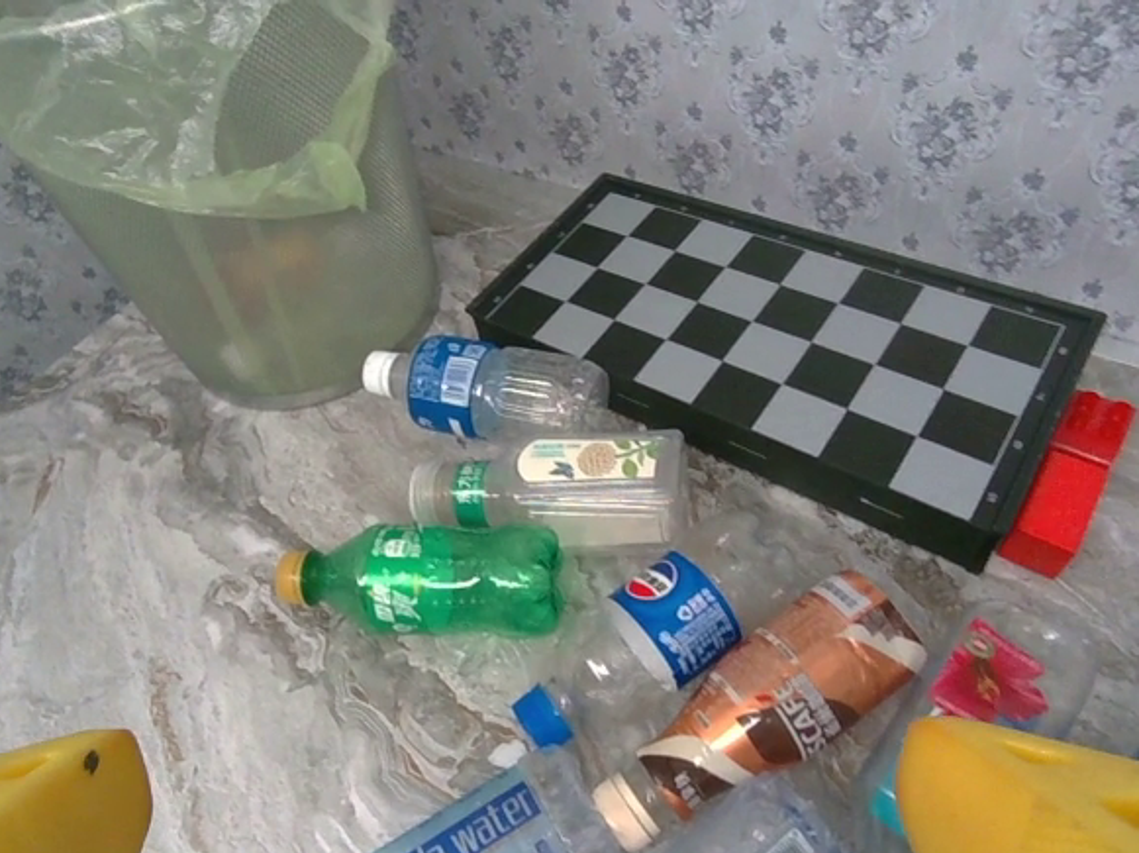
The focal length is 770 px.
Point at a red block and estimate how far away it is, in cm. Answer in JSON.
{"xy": [1057, 510], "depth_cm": 39.4}
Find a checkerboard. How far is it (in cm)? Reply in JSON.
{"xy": [892, 387], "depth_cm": 44.4}
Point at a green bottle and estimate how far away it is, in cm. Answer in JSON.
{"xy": [404, 579], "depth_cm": 39.8}
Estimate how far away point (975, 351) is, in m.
0.449
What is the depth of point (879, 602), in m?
0.346
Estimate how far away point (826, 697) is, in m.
0.335
